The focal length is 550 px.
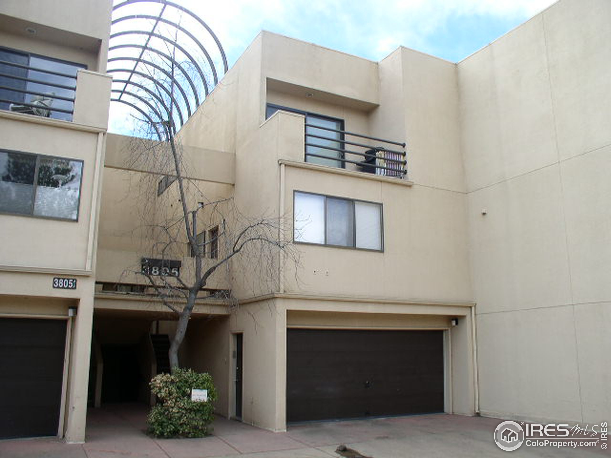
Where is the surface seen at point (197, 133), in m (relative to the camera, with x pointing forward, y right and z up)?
(20.50, -4.01, 3.57)

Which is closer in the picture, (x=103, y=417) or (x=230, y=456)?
(x=230, y=456)

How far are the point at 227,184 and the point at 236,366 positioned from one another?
521 centimetres

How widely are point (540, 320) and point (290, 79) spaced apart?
9.03 m

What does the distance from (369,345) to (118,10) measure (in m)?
13.1

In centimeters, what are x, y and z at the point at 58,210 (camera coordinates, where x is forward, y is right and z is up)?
(1106, -497, 38)

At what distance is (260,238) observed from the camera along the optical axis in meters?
11.7

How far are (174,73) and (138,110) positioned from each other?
1759 mm

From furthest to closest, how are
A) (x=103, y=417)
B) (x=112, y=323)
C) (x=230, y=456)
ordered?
(x=112, y=323)
(x=103, y=417)
(x=230, y=456)

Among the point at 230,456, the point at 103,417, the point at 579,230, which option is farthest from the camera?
the point at 103,417

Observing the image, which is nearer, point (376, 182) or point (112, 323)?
point (376, 182)

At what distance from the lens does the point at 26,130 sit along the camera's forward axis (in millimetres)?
11023

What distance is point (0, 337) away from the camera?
1091 cm

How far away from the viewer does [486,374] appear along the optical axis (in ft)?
46.0

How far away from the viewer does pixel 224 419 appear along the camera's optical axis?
557 inches

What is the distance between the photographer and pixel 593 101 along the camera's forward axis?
12.1m

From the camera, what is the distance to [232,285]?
48.5ft

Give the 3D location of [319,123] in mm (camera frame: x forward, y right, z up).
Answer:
(16641, 423, 3191)

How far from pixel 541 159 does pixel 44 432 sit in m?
12.4

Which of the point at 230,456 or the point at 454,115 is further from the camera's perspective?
the point at 454,115

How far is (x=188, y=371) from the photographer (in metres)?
11.8

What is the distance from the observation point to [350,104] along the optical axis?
16.8m

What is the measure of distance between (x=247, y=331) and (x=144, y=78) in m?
7.52
